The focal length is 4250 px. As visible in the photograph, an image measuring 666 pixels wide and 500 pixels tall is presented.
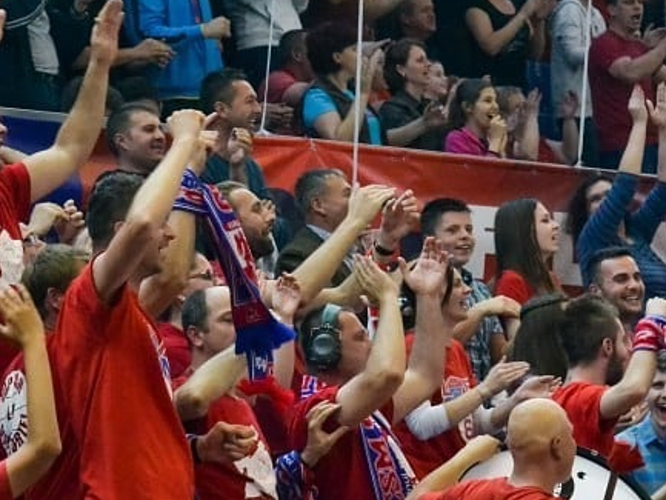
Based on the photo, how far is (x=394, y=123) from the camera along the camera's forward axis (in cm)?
2008

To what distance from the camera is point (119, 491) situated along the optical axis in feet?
35.5

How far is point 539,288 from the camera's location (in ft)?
54.9

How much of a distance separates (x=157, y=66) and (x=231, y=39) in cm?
187

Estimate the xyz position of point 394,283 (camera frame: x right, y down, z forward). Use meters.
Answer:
(0.18, 0.10, 12.62)

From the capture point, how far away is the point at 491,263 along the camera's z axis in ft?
60.8

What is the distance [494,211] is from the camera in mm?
19052

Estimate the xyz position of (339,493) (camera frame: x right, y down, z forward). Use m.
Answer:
(0.02, 0.72, 12.56)

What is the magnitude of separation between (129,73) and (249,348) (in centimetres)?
712

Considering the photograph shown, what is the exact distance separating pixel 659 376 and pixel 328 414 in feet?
5.74

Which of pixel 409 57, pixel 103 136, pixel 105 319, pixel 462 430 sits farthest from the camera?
pixel 409 57

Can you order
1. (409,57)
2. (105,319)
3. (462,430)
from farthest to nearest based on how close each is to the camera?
(409,57), (462,430), (105,319)

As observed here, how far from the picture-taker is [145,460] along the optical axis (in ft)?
35.7

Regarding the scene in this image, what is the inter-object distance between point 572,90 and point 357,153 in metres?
4.40

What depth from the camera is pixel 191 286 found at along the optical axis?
13.4 m

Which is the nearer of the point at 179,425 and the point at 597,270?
the point at 179,425

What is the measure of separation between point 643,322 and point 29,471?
10.1 feet

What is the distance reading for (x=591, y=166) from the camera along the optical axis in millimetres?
21517

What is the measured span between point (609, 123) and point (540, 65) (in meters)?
0.86

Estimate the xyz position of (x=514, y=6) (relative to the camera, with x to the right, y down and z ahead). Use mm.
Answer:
(1003, -1343, 23469)

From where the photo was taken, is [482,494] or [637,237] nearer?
[482,494]

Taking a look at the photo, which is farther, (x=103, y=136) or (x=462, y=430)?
(x=103, y=136)

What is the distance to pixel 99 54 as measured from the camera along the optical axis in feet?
42.1
